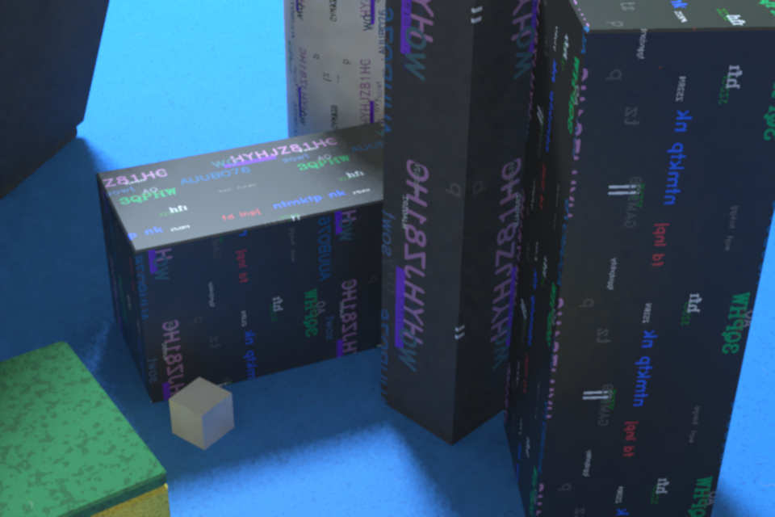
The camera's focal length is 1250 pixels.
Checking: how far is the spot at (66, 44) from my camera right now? Somewhere near 25.2 inches.
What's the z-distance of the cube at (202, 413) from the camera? Depth: 19.1 inches.
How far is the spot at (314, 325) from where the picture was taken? Somewhere near 20.8 inches.
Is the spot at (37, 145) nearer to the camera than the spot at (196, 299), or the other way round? The spot at (196, 299) is closest.
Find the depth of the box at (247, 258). Its depth is about 19.6 inches.
